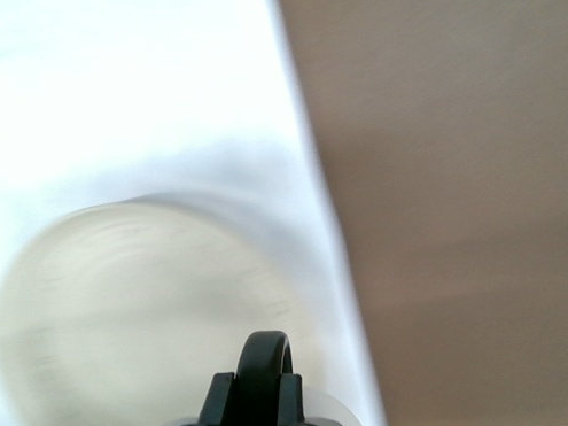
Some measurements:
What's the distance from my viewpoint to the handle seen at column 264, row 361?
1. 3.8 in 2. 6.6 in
2.
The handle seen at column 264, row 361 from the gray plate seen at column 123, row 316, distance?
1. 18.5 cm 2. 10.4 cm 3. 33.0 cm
1.
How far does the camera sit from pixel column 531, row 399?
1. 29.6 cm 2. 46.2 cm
1.
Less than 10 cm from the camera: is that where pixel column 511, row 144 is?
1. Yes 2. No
2.
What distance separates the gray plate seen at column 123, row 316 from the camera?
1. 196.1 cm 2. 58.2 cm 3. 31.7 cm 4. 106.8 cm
3.
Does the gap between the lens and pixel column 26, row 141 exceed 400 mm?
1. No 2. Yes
1.
